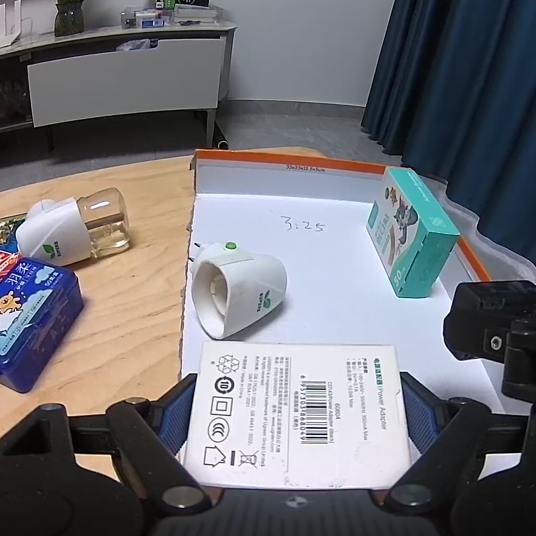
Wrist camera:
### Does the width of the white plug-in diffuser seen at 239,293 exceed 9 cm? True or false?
False.

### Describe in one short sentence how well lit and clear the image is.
The scene is evenly lit and mostly clear, with slight softness in the background.

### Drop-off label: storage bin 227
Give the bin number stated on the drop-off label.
Bin 227

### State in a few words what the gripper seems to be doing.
Gripping a white box over a tray

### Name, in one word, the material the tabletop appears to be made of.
Wood

